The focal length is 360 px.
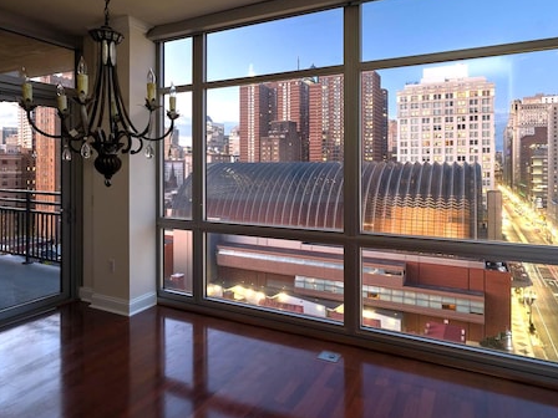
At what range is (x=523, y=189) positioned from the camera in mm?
2549

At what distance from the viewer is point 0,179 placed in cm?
378

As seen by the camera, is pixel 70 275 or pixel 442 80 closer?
pixel 442 80

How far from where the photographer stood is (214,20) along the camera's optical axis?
3.51m

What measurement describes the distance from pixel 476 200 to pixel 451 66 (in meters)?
1.10

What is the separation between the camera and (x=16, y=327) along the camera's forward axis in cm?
374

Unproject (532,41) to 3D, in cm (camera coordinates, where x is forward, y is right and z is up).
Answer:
(239, 184, 122)

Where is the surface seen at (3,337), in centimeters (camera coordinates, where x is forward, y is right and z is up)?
(352, -247, -115)

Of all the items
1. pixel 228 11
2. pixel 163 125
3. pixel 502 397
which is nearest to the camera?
pixel 502 397

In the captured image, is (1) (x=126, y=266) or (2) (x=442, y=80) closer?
(2) (x=442, y=80)

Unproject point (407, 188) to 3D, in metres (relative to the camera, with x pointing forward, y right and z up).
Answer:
(2.96, 1.10, 0.18)

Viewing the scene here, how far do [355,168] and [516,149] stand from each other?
4.07 feet

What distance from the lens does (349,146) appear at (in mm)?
3114

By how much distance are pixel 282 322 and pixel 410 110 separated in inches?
90.1

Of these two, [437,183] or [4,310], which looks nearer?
[437,183]

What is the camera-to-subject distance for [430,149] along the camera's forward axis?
285 cm

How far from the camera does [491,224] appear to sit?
2.68 meters

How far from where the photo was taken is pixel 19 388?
2693 millimetres

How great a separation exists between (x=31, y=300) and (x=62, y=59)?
8.79ft

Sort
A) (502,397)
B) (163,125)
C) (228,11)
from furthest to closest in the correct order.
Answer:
(163,125)
(228,11)
(502,397)

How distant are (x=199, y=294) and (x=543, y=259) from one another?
10.5 ft

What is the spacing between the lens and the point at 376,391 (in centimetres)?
252

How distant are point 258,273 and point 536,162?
264 centimetres
